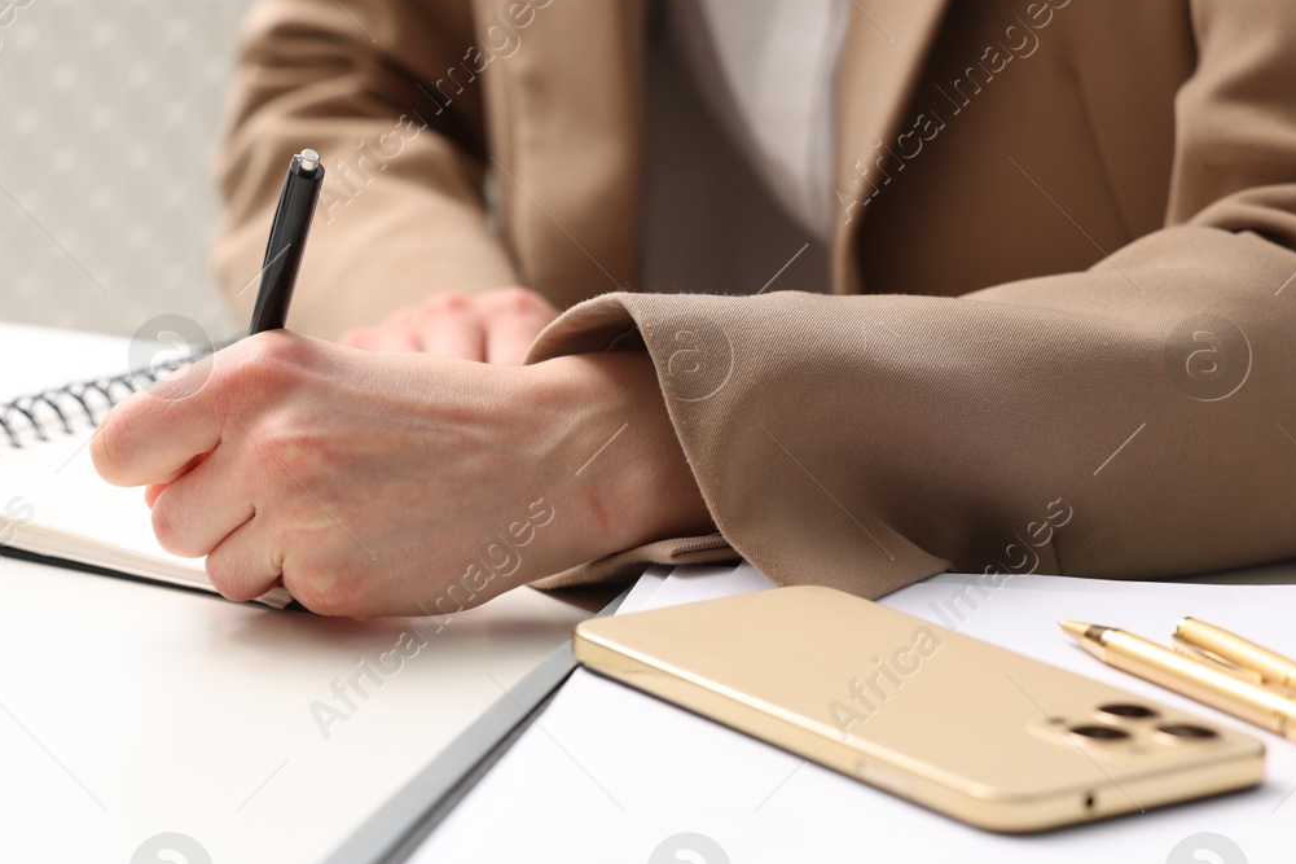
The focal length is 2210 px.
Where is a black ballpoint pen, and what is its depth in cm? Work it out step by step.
Pixel: (286, 241)
Opposite edges: (262, 333), (310, 150)
Apparent size = sqrt((310 - 262)**2 + (333 - 150)**2) = 189 px
Real size ~ 4.7 cm
Depth = focal length * real size / apparent size = 2210 * 4.7 / 189 = 55.0 cm
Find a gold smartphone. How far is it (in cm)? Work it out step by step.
Pixel: (923, 706)
Opposite edges: (581, 625), (1259, 780)
Apparent size = sqrt((1259 - 581)**2 + (780 - 625)**2) = 695 px
Real size ~ 14.7 cm
Depth = focal length * real size / apparent size = 2210 * 14.7 / 695 = 46.7 cm
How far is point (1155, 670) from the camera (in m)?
0.50
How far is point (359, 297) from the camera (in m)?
0.82
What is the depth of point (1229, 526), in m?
0.62
